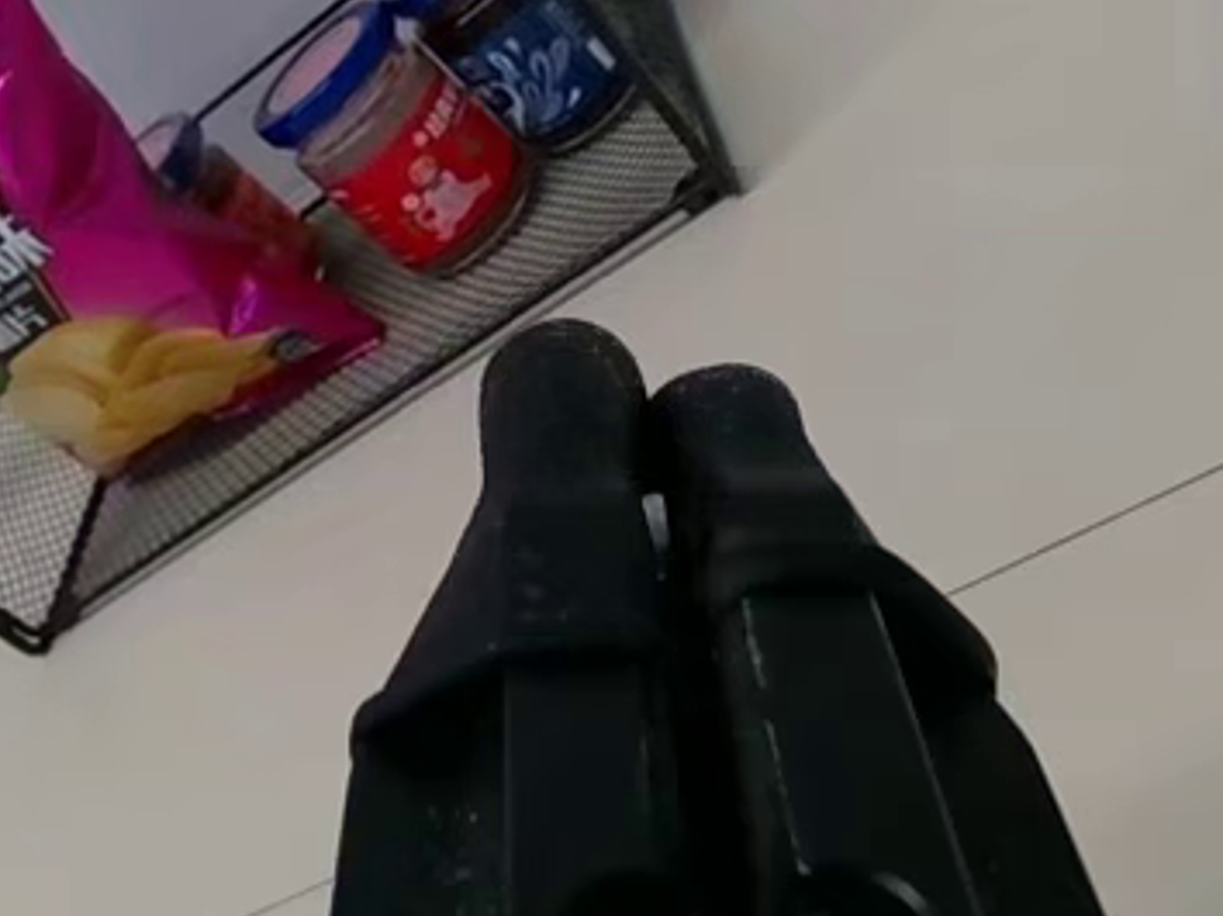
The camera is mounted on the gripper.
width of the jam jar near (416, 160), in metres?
0.05 metres
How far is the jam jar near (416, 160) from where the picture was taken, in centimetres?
43 centimetres
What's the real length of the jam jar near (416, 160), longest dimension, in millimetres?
90 millimetres
